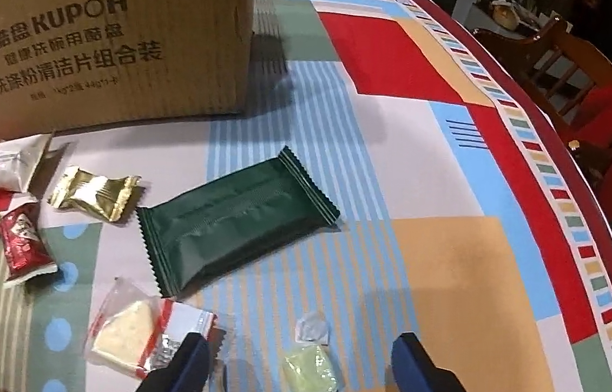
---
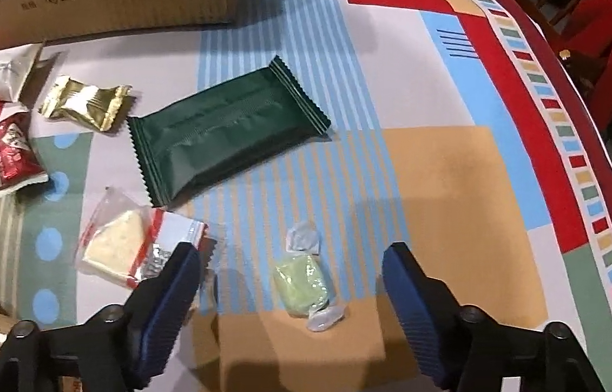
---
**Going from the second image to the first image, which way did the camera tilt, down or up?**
up

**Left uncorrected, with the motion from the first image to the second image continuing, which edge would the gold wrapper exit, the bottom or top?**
top

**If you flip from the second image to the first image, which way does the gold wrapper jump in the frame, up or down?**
down

